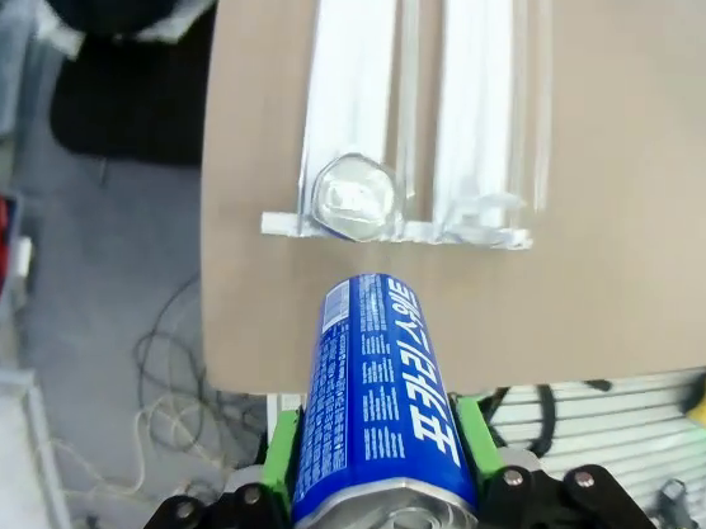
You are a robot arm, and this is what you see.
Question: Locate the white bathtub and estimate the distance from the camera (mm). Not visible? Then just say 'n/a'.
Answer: n/a

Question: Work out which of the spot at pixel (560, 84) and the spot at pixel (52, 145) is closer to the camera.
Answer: The spot at pixel (560, 84).

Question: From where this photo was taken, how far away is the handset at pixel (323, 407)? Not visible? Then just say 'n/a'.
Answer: n/a

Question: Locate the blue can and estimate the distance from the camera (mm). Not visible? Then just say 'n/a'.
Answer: (376, 355), 146 mm

